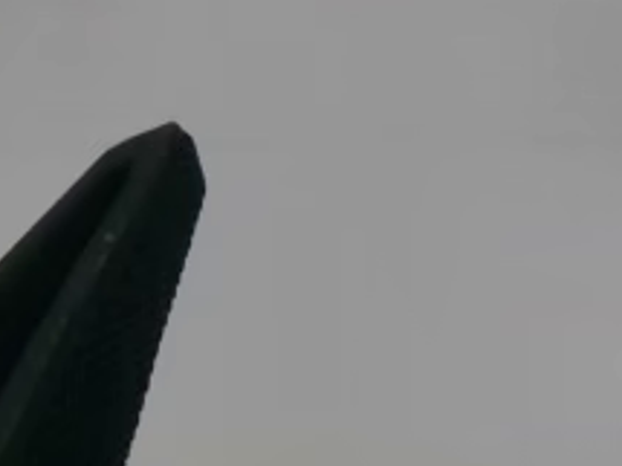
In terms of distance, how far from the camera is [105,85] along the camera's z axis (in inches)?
15.07

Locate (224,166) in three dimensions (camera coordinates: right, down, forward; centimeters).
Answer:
(-2.9, -2.4, 34.4)

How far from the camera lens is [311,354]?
0.283 meters

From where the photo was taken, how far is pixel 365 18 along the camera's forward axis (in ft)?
1.312

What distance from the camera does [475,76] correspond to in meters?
0.366

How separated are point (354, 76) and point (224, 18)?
0.229 feet

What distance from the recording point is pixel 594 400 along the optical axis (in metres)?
0.259

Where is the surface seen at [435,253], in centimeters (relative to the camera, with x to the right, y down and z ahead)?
(4.1, 0.7, 30.4)

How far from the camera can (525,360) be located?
271 mm

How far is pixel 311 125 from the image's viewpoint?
1.163 feet

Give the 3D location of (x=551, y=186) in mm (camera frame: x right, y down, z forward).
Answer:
(84, -16, 319)

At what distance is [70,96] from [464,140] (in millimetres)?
152

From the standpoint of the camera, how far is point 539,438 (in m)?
0.253

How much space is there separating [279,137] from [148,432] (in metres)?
0.125

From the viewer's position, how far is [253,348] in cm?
28.7
